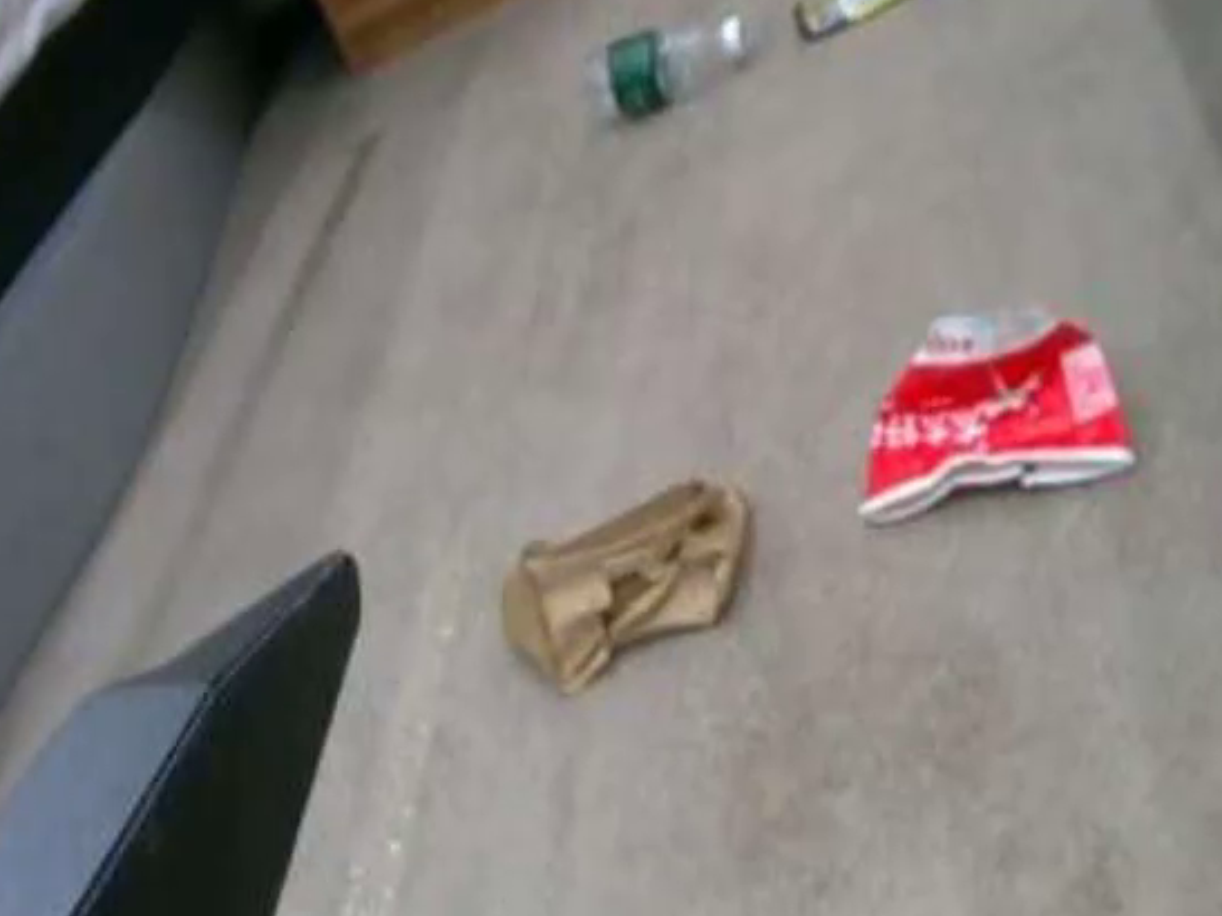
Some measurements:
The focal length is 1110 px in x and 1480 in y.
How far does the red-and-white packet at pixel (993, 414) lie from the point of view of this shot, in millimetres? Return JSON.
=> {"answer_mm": 694}
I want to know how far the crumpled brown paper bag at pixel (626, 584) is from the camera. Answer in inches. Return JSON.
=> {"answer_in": 28.7}
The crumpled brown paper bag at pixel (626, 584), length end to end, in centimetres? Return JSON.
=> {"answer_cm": 18.0}
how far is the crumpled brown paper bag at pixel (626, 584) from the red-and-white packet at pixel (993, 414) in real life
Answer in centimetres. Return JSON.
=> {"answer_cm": 24.8}
